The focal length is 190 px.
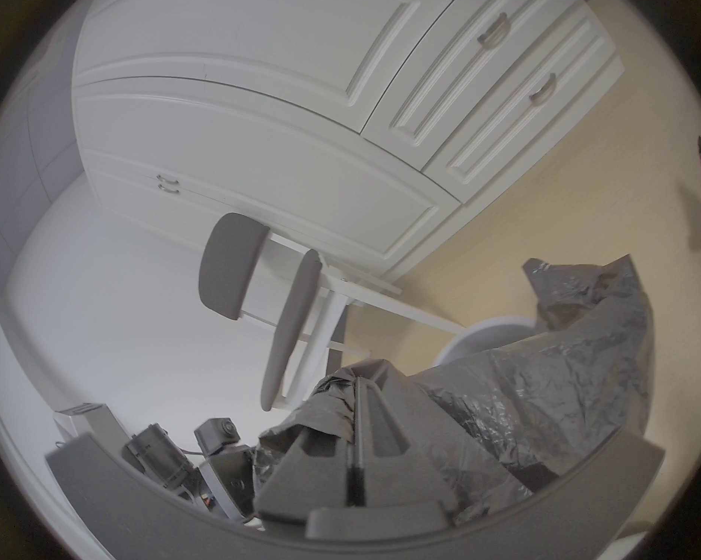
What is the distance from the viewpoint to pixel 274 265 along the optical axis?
87.2cm

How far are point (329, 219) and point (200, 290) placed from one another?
56.8 centimetres

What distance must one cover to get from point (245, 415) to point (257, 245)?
0.83m

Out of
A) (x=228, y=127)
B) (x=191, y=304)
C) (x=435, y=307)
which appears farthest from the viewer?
(x=191, y=304)

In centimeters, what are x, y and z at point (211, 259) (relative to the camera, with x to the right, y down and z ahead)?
(-51.0, -7.6, 61.2)

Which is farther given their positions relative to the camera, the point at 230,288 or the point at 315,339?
the point at 230,288

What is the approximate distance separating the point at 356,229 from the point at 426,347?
462mm

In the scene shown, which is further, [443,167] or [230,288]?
[230,288]

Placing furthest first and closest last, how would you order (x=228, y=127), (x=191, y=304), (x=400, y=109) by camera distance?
(x=191, y=304), (x=228, y=127), (x=400, y=109)

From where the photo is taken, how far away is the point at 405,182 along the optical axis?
1.640ft

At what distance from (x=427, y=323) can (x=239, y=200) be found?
70.7 cm

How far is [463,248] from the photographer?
575 millimetres

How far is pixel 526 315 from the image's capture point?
0.33 meters

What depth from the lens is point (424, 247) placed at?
70.3 cm

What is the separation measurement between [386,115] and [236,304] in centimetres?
75.7

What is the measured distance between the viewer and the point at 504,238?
0.44m

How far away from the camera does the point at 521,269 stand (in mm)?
368

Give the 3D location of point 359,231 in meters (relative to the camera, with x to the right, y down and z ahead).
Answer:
(0.031, -0.171, 0.672)

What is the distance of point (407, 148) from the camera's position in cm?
41.3

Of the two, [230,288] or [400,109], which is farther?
[230,288]

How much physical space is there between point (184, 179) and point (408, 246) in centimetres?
86.7

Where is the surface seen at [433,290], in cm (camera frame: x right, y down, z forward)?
(29.3, 3.7, 64.5)

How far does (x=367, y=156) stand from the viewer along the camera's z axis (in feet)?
1.48
